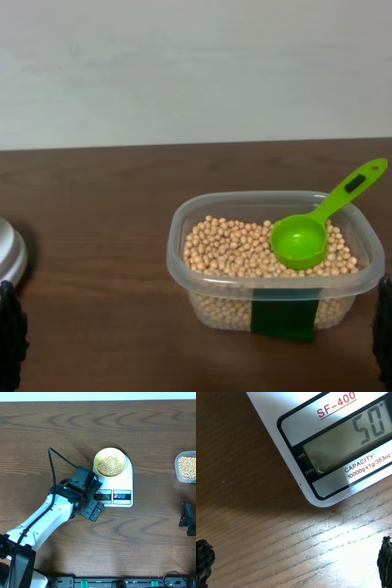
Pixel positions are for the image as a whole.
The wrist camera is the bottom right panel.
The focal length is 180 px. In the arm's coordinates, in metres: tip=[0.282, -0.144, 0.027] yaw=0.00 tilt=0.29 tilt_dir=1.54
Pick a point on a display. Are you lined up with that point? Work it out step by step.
Display: at (356, 439)
Spot straight below the gripper: (294, 526)
Gap right in the picture ≈ 0.036 m
Gap up in the picture ≈ 0.062 m
Picture right, in the arm's axes = (cos(yaw), sin(yaw)) = (cos(0.00), sin(0.00)) = (1.000, 0.000)
Picture up, in the arm's axes = (-sin(yaw), cos(yaw)) = (0.000, 1.000)
Move = gap right × picture right + gap up × picture up = 0.036 × (1.000, 0.000) + 0.062 × (0.000, 1.000) = (0.036, 0.062) m
Target = tip + move = (0.282, -0.144) + (0.036, 0.062) = (0.318, -0.082) m
Distance to move = √(0.036² + 0.062²) = 0.072 m
Lined up (within 0.02 m)? 0.072 ≥ 0.02, so no
